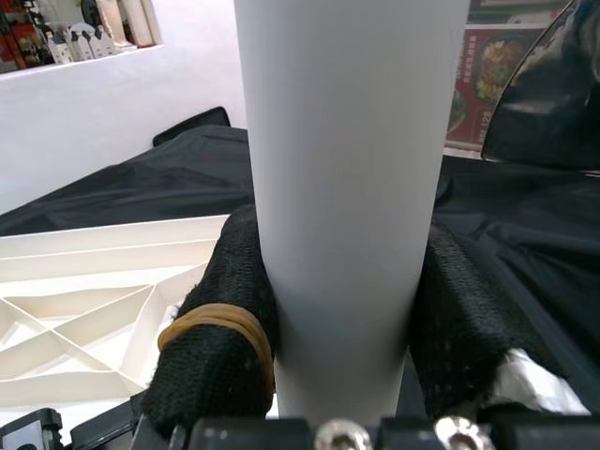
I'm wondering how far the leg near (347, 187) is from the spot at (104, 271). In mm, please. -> 430
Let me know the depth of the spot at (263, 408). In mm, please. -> 61
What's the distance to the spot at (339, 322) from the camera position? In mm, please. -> 65
